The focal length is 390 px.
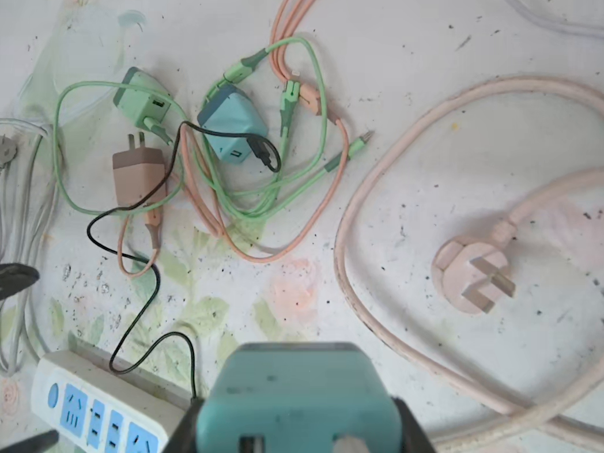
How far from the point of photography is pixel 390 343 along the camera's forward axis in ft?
0.737

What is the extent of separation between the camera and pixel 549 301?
8.15 inches

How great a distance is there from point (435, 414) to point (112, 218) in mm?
335

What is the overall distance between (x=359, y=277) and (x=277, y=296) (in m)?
0.065

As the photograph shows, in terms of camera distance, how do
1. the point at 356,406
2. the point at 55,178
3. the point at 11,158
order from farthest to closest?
the point at 11,158
the point at 55,178
the point at 356,406

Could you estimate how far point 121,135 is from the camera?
39.9 centimetres

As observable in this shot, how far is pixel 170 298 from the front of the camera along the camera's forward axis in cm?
34.2

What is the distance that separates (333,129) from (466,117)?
0.295 ft

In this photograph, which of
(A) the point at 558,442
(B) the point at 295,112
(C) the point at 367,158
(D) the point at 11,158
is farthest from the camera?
(D) the point at 11,158

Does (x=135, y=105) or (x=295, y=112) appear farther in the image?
(x=135, y=105)

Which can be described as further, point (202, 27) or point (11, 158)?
point (11, 158)

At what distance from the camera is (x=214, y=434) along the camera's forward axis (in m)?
0.077

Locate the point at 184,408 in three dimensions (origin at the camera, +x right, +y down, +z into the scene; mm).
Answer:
(-96, 137, 324)

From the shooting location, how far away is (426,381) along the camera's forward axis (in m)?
0.234

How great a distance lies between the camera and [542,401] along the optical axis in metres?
0.206

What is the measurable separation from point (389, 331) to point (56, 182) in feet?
1.313

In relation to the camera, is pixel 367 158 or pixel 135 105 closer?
pixel 367 158

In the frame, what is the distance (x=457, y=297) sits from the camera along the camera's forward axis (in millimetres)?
205

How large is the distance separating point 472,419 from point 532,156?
0.460 ft

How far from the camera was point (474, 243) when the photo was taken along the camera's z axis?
0.657ft

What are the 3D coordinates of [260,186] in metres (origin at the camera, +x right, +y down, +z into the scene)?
(-0.033, -0.030, 0.306)

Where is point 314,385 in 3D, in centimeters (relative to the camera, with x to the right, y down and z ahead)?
(0.3, 3.1, 8.5)

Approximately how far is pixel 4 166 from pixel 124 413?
0.389 meters
